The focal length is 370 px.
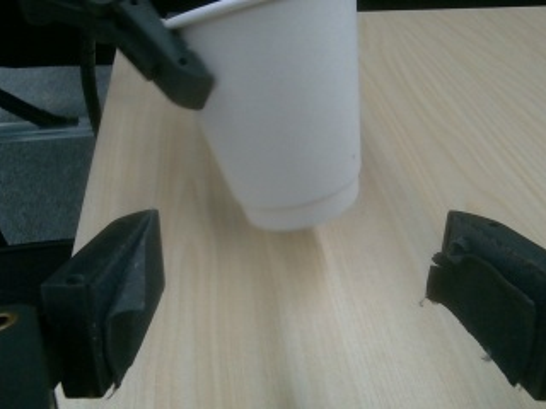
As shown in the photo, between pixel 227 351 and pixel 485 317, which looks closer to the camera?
pixel 485 317

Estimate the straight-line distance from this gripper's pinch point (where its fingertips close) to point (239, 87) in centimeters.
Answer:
6.2

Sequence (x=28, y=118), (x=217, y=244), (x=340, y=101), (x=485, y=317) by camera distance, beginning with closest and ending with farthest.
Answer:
(x=485, y=317) < (x=340, y=101) < (x=217, y=244) < (x=28, y=118)

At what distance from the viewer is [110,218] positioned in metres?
0.22

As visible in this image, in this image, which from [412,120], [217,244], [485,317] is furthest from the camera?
[412,120]

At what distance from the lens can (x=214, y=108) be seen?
0.15 m

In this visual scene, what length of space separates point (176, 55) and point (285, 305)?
0.13 metres

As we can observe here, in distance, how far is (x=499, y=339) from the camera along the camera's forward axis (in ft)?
0.24

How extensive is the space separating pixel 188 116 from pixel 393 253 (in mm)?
179

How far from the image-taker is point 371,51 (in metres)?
0.35

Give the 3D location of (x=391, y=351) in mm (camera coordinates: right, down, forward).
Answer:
(57, 71, 179)

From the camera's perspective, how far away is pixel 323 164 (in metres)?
0.17

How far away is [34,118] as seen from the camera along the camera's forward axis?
1.08 metres

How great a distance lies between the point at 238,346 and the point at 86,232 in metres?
0.11

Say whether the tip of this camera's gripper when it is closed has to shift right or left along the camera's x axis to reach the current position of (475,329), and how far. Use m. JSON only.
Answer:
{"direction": "right", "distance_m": 0.037}

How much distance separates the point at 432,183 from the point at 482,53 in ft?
0.64

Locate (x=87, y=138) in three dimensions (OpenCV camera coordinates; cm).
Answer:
(-56.0, -19.9, 110.6)

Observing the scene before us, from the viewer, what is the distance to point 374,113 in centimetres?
29.6

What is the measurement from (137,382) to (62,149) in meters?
1.10

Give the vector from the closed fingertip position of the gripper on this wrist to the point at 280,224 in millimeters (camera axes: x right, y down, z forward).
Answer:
(-3, 3, 71)

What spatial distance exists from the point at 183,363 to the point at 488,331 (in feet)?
0.45

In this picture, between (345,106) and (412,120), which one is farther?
(412,120)

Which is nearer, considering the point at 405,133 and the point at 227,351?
the point at 227,351

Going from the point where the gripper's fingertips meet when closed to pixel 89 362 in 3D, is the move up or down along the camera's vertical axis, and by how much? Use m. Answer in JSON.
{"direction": "down", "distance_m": 0.022}

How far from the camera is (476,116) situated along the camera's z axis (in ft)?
0.98

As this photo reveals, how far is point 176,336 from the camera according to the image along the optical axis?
7.05 inches

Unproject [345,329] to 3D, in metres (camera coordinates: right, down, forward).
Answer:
(0.036, 0.062, 0.185)
